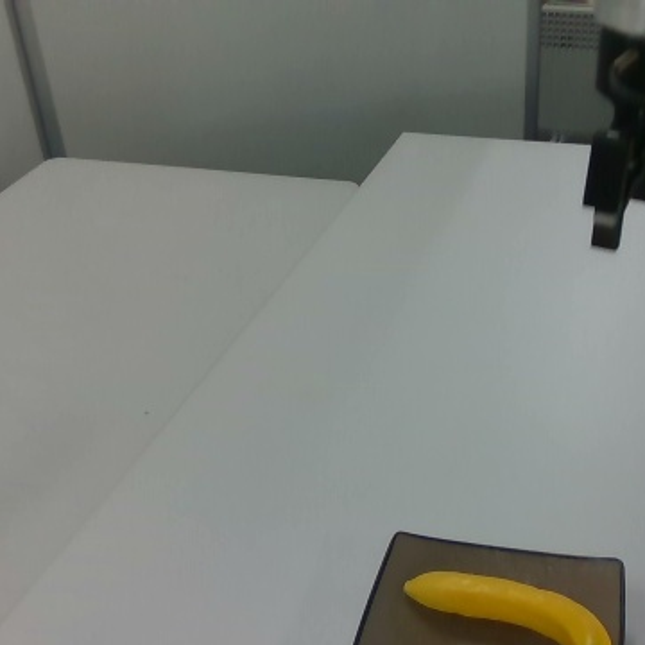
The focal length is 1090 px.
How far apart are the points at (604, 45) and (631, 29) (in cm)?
3.8
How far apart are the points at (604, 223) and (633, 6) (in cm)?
16.3
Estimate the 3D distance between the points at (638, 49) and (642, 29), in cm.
3.4
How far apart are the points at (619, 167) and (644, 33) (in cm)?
9.4
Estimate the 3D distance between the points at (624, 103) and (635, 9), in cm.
7.0
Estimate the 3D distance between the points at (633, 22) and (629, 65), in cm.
3.4
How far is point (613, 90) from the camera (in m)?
0.81
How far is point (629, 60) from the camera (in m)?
0.79
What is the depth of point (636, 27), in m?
0.77
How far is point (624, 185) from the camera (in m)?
0.84
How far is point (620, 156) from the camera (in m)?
0.80
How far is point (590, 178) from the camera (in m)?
0.82
